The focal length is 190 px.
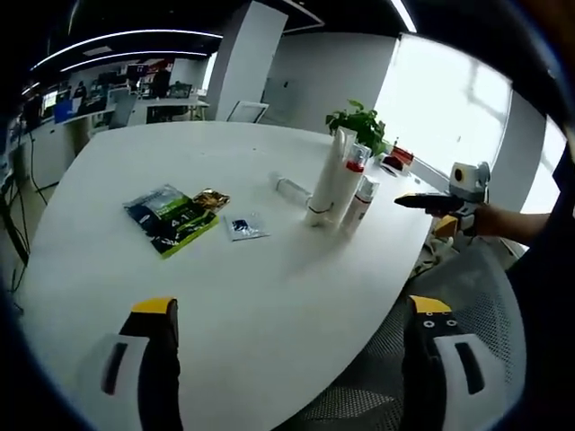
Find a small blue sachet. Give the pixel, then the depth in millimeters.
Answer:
(244, 228), 304 millimeters

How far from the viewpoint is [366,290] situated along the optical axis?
0.854ft

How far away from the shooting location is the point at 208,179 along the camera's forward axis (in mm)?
402

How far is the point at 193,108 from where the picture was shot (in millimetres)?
2558

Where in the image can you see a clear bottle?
[291,189]

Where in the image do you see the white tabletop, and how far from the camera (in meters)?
(269, 287), 0.226 meters

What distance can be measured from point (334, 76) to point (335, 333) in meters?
3.216

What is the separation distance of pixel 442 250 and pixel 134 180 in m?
1.820

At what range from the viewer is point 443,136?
163.8cm

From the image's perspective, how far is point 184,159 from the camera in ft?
1.505

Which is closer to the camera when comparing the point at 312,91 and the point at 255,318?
the point at 255,318

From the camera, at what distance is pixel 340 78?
2.292 m

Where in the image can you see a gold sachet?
(213, 198)

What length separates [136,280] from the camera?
0.163 meters

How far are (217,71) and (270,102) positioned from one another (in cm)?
135.9

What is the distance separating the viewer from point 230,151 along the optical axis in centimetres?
58.9

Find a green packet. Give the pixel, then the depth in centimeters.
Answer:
(172, 219), 26.4 centimeters

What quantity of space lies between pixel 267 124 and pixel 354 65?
206.8 centimetres

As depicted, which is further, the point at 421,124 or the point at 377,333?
the point at 421,124

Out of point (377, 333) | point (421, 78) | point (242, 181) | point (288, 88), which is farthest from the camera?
point (288, 88)

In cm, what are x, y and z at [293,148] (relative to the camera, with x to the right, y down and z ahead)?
(0.8, -30.2, 83.1)

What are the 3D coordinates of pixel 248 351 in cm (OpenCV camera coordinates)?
(-4.3, 13.8, 15.1)
